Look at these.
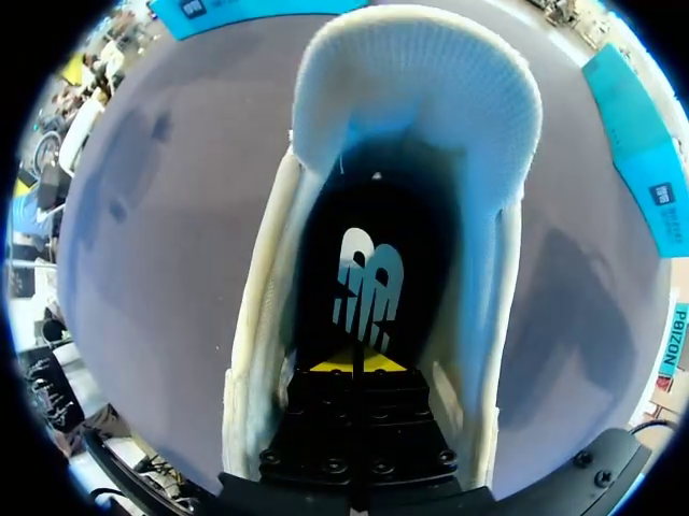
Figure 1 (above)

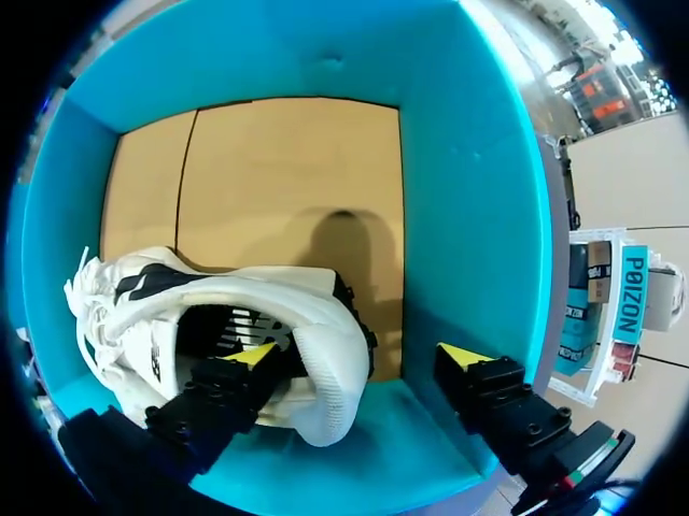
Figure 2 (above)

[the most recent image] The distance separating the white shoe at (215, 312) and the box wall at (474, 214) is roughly 165mm.
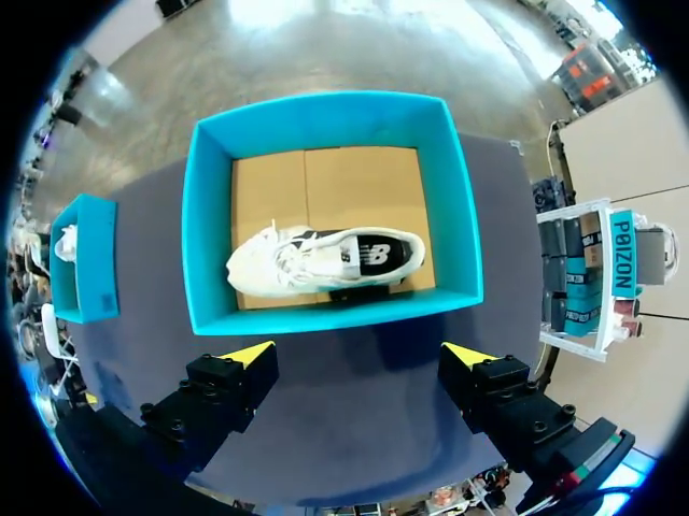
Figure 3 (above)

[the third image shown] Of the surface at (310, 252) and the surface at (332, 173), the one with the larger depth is the surface at (332, 173).
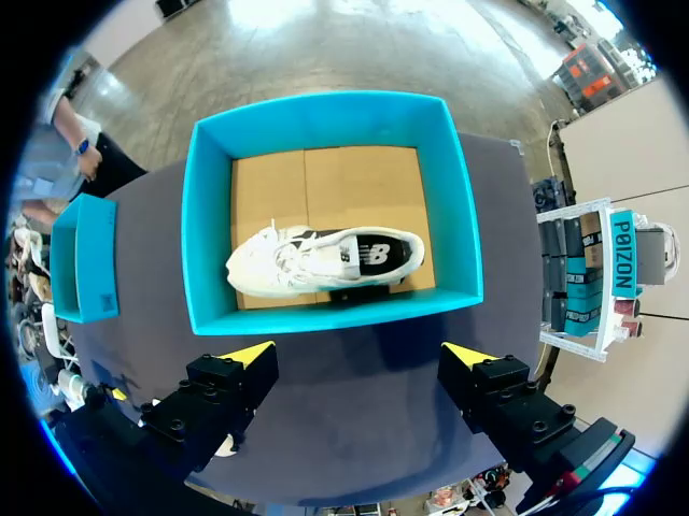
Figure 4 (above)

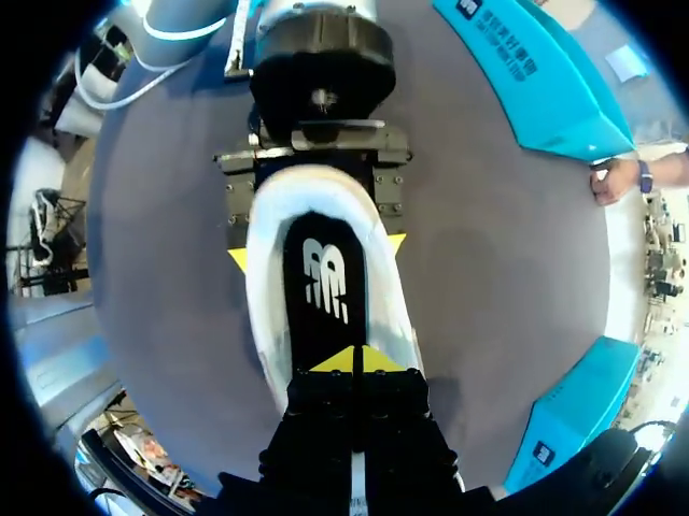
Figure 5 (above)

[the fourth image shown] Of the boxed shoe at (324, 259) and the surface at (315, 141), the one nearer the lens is the boxed shoe at (324, 259).
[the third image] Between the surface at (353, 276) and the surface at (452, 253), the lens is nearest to the surface at (353, 276).
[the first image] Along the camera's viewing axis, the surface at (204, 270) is 137mm out.
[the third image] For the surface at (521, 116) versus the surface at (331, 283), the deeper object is the surface at (521, 116).
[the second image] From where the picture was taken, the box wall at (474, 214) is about 103mm away.
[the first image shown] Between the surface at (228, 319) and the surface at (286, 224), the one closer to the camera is the surface at (286, 224).
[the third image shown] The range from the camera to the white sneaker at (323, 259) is 281mm.
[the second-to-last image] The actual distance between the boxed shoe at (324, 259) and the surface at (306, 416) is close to 329mm.
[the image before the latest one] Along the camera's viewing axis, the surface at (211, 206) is 288mm out.
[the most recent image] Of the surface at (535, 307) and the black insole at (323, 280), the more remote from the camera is the surface at (535, 307).
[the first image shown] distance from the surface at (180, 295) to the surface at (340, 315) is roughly 138mm
